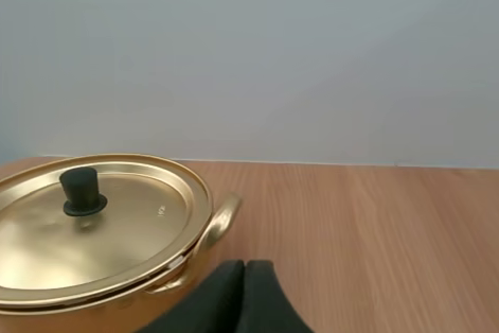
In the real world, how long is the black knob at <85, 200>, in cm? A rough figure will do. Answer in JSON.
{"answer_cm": 3}
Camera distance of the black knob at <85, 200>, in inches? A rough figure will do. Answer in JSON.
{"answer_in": 10}
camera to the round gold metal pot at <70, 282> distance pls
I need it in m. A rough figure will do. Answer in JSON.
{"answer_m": 0.22}
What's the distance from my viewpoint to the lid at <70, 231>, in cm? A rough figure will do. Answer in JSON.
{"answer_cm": 25}
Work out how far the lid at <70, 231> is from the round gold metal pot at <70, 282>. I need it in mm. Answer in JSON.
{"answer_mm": 42}
